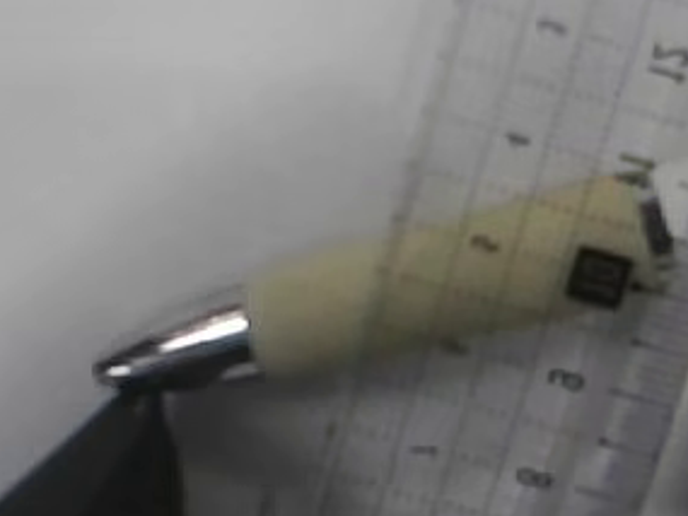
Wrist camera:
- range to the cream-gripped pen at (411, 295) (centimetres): 10.6
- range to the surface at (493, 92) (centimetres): 10.0
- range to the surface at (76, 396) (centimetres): 12.5
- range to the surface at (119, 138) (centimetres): 11.8
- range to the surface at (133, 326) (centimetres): 12.2
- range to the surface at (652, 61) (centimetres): 9.7
